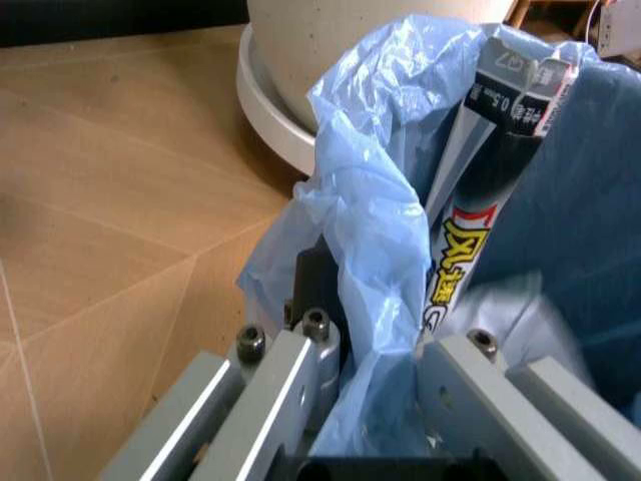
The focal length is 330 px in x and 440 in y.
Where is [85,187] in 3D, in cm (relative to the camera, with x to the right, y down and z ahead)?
(-33.5, -5.9, 46.7)

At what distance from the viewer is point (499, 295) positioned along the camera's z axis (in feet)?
0.68

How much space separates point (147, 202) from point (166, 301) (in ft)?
0.44

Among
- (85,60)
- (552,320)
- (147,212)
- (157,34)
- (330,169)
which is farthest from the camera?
(157,34)

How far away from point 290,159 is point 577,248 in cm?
38.8

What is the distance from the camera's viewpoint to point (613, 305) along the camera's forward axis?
0.604 ft

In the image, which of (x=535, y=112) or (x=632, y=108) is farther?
(x=632, y=108)

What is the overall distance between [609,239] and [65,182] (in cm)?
59.8

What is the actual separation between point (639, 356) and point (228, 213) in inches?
18.48

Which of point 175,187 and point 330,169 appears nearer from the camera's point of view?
point 330,169

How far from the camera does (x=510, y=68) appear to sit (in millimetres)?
133

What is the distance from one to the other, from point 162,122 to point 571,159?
1.917 feet

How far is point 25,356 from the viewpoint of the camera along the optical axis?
1.140ft

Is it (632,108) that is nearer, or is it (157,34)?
(632,108)

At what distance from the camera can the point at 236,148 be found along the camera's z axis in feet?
1.94

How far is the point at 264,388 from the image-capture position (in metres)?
0.07

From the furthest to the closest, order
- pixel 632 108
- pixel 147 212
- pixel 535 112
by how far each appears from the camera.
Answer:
pixel 147 212 > pixel 632 108 > pixel 535 112

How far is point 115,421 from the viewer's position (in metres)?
0.34

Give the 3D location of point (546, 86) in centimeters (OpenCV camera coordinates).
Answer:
(9.2, -4.7, 12.9)

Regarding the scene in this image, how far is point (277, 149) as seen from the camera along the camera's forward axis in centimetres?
51.5

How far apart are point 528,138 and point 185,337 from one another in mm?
387

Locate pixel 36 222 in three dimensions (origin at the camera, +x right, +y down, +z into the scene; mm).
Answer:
(-367, -19, 422)

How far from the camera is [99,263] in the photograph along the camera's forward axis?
0.42m
